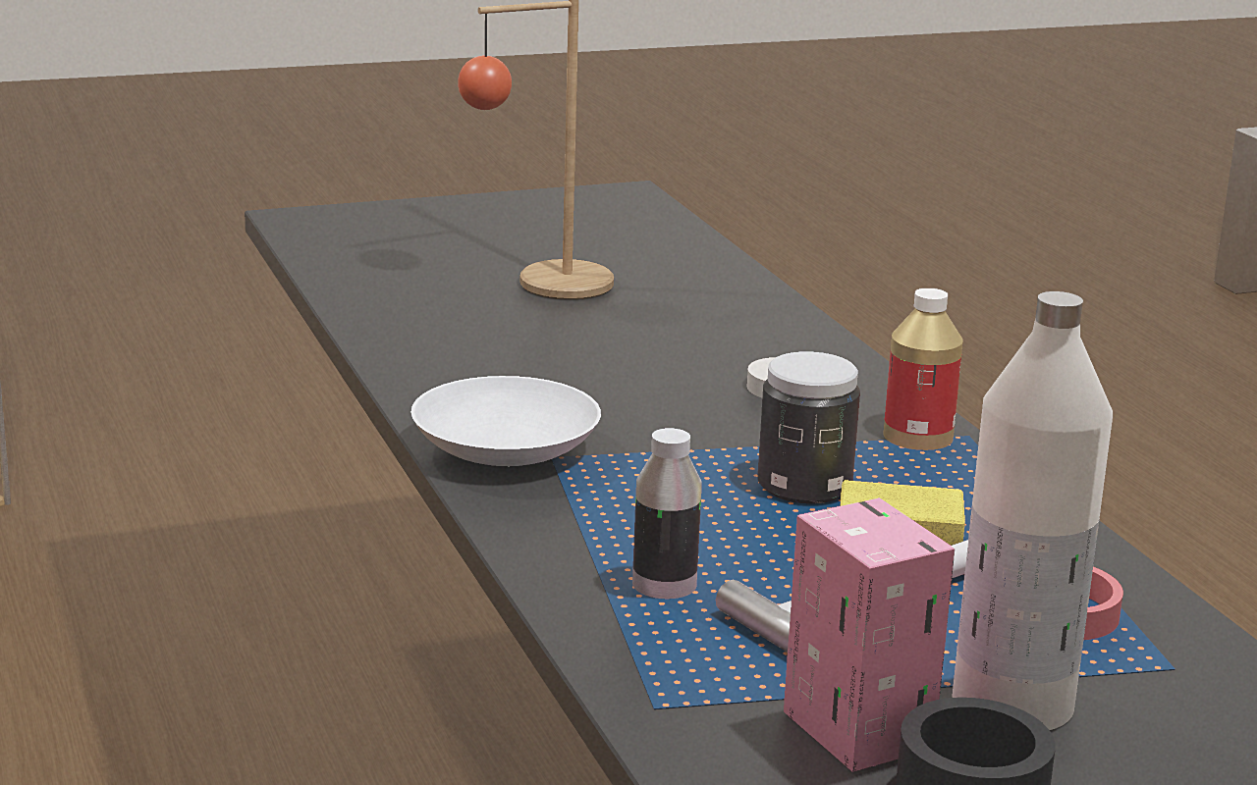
Need the camera-distance difference: the jar at pixel (x=808, y=427) minus the point at (x=1007, y=660).
0.33 meters
Please give distance of the box at pixel (x=865, y=627) from the point at (x=985, y=450).
0.15 meters
depth of the bottle at pixel (x=1035, y=521)
1.42 meters
Which of the point at (x=962, y=704) or the point at (x=875, y=491) is the shorter distance from the camera?
the point at (x=962, y=704)
Could you estimate how far the point at (x=847, y=563) is from the camera?
1.39 meters
Distance from the bottle at pixel (x=1035, y=521) to the jar at pixel (x=808, y=427)?
0.40 meters
does the box at pixel (x=865, y=627) exceed 0.9 meters in distance from the camera
Answer yes or no.
yes
Can you measure the point at (x=1007, y=660) to the point at (x=989, y=431)?
0.17 meters
